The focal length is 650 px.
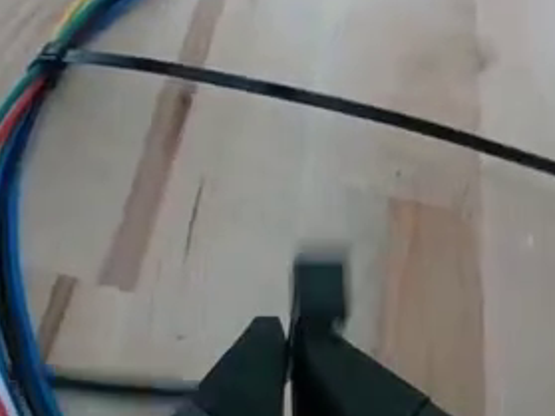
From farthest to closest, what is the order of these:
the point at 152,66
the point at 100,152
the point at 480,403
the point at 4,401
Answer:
the point at 152,66 > the point at 100,152 > the point at 480,403 > the point at 4,401

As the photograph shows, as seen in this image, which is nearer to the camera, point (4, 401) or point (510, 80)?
point (4, 401)

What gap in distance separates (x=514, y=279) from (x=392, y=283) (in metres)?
0.035

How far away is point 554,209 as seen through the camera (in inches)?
7.82

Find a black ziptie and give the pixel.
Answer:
(374,114)

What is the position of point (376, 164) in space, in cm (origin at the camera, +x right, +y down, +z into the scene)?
(2.9, -1.3, 19.9)

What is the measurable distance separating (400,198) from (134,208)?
7.7cm

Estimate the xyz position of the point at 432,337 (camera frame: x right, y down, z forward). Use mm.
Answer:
(40, 34, 169)

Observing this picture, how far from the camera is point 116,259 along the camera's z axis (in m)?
0.168

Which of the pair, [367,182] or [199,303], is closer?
[199,303]

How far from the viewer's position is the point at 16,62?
0.201m

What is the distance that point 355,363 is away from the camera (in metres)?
0.086

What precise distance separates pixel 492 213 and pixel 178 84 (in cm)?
10.3

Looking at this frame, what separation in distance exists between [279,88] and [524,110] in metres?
0.081

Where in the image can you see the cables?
(6,249)

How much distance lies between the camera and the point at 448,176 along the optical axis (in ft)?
0.657

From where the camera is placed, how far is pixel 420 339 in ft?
0.552

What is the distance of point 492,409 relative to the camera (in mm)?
161

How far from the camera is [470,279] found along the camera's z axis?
0.181m
